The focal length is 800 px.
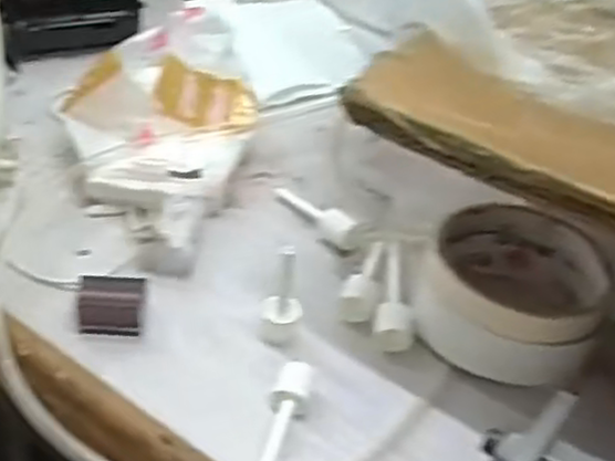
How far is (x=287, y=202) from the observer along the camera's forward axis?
1.710 ft

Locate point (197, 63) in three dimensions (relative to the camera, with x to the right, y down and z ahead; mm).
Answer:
(-75, -110, 532)

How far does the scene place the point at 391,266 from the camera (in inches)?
19.08

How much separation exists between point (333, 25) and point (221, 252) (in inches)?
10.99

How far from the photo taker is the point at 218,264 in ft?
1.56

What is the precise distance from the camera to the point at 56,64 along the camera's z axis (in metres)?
0.62

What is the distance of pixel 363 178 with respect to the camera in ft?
1.79

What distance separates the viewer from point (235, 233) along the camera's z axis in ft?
1.63

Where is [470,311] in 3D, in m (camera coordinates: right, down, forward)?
(0.074, 0.040, 0.415)

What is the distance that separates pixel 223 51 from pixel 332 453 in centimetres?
28.3

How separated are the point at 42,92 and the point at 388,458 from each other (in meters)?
0.38

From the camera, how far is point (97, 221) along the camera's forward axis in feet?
1.62

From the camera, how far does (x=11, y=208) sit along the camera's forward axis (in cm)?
50.2

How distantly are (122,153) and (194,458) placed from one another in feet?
0.67

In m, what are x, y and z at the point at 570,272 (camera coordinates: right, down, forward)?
(0.132, 0.024, 0.468)

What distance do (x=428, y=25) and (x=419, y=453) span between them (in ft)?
0.66

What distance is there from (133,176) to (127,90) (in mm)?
64

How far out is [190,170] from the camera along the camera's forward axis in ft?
1.57

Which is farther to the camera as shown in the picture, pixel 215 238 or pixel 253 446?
pixel 215 238
